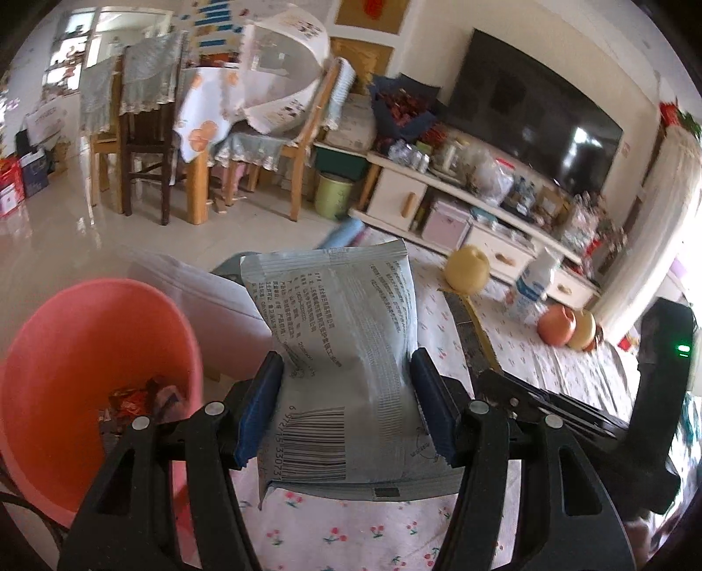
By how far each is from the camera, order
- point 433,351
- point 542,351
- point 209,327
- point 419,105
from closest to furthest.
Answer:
1. point 209,327
2. point 433,351
3. point 542,351
4. point 419,105

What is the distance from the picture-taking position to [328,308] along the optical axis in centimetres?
12.0

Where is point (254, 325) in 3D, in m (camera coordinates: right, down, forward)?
(-0.097, 0.040, 0.270)

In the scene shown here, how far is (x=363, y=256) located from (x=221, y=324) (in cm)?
20.3

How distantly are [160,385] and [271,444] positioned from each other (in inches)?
10.21

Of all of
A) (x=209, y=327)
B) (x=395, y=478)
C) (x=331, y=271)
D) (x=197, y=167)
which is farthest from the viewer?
(x=197, y=167)

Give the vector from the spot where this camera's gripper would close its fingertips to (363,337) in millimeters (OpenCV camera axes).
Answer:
(7, -14, -19)

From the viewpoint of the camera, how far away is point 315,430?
0.303 ft

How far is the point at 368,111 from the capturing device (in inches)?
49.64

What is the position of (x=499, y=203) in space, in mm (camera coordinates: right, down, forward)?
(830, -455, 1250)

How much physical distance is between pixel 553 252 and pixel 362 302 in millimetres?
1716

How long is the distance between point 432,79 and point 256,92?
38.99 inches

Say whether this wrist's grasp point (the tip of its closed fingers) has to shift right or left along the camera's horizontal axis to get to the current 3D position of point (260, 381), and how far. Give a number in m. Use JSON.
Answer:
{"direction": "left", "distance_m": 0.031}

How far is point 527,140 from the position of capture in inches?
45.87

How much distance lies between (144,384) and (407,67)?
5.833 ft

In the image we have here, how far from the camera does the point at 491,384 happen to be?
161 mm

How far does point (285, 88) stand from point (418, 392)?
1360 millimetres

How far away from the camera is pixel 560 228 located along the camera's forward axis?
1.24 m

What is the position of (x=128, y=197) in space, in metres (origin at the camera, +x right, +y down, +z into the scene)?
(-1.190, -0.484, 1.046)

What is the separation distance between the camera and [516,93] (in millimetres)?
1020

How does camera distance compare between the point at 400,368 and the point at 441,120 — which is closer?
the point at 400,368

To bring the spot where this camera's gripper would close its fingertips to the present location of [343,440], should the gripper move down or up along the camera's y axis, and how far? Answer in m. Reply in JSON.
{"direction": "down", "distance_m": 0.023}

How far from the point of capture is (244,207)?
1.44 metres

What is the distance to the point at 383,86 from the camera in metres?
1.15

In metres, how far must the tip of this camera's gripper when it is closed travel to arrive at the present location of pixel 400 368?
0.03

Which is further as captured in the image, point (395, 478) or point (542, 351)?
point (542, 351)
